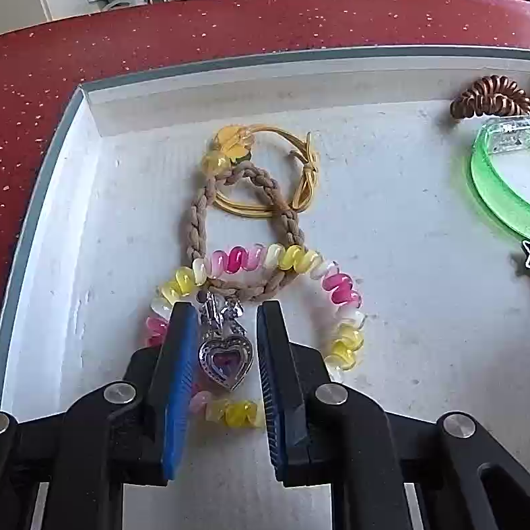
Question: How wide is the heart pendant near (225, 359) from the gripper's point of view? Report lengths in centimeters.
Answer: Roughly 1.7 cm.

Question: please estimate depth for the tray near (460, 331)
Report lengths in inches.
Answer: 5.0 in.

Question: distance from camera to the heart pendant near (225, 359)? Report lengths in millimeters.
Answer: 124 mm, roughly.

